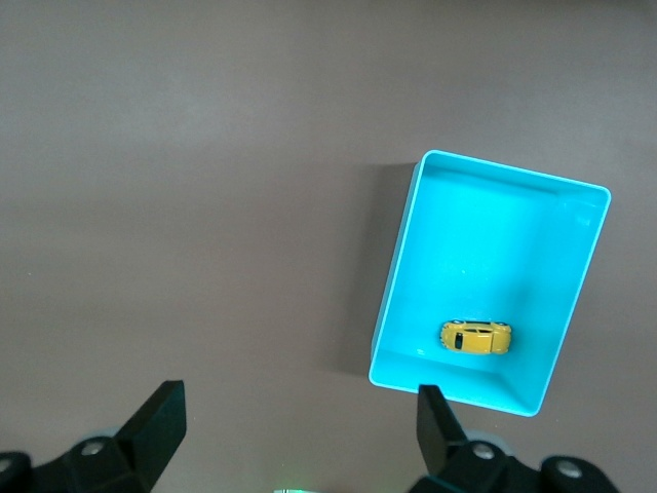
the point at column 275, row 353 observed depth - 64.4 centimetres
straight-line distance the point at column 213, row 336 to the point at column 614, row 345 - 63.9 centimetres
car visible - yes
